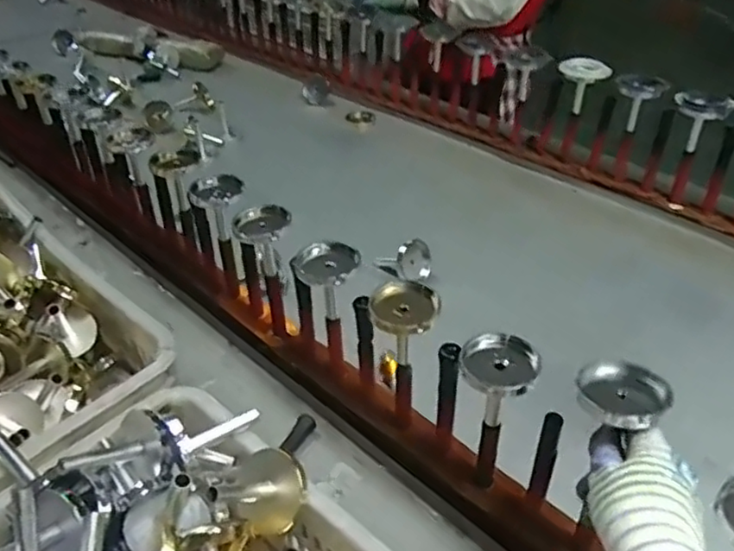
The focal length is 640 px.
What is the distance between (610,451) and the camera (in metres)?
0.448

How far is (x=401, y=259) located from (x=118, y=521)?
1.675 ft

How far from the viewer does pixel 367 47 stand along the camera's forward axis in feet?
4.667

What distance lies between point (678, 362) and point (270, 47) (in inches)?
53.94

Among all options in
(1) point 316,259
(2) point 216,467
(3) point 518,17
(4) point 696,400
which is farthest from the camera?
(3) point 518,17

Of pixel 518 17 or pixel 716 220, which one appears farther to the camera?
pixel 518 17

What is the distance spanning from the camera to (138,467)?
0.545 metres

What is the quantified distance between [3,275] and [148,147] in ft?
0.831

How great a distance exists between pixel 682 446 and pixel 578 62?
25.12 inches

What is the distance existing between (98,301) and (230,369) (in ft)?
0.608

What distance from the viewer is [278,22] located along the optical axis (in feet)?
5.295

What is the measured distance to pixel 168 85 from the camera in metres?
1.652

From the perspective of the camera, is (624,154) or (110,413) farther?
(624,154)

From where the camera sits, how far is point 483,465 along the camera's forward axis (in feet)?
1.933

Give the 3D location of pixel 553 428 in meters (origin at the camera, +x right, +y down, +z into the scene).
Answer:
(0.149, 0.123, 0.512)

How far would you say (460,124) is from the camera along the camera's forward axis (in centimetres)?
128.6

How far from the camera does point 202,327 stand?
84.0 cm

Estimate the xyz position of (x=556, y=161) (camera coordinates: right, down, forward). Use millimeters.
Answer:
(339, -203, 1143)

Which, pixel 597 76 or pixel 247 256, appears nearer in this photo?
pixel 247 256

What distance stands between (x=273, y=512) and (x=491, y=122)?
0.918m

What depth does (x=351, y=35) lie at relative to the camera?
1.442m

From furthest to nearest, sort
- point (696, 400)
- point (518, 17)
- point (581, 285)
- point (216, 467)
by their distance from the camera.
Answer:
point (518, 17) → point (581, 285) → point (696, 400) → point (216, 467)

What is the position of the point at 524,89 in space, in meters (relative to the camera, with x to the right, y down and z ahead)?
(0.282, -0.332, 1.143)
